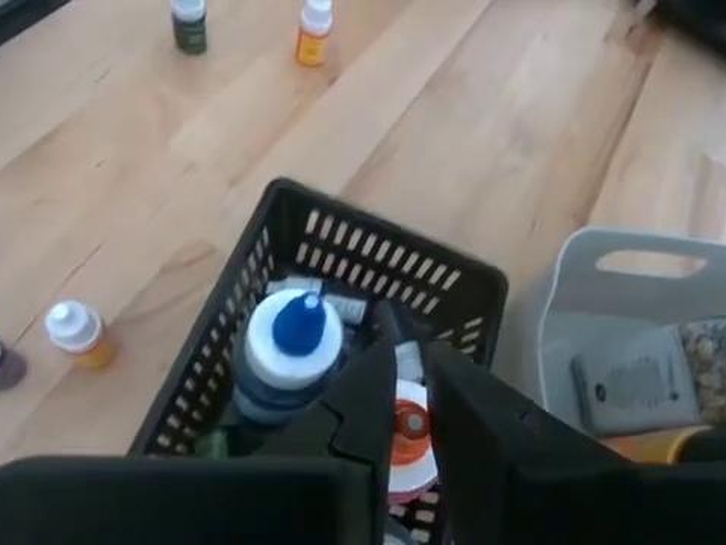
(1) Farther one, the spot at (265, 497) or the spot at (138, 302)?
(A) the spot at (138, 302) (B) the spot at (265, 497)
Solution: A
(2) is the spot at (416, 114) more distant from the lens than the spot at (623, 355)
(A) Yes (B) No
Solution: A
(3) Report the depth difference of the spot at (53, 376) with respect to the spot at (472, 501).
(A) 29.3 cm (B) 13.6 cm
Solution: B
(4) Distance of the spot at (288, 239) from the lens?
(A) 22.6 cm (B) 143.6 cm (C) 41.8 cm (D) 77.5 cm
Solution: A
